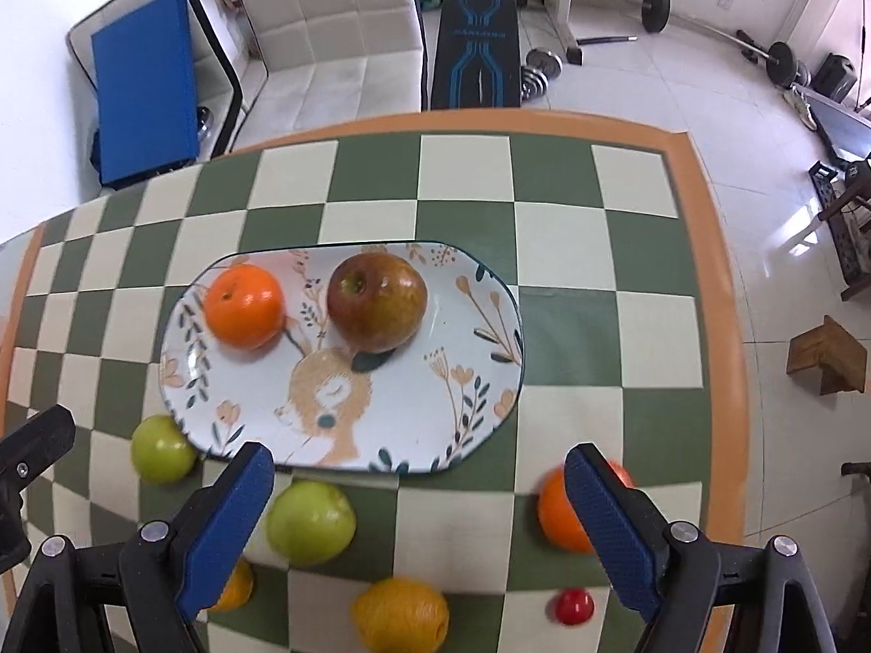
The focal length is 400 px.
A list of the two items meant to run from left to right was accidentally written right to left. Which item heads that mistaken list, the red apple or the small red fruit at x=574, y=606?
the small red fruit
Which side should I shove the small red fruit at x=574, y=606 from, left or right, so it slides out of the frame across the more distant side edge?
right
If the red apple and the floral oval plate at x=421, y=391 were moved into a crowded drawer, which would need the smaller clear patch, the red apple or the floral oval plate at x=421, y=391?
the red apple
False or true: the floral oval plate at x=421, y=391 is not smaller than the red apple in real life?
true
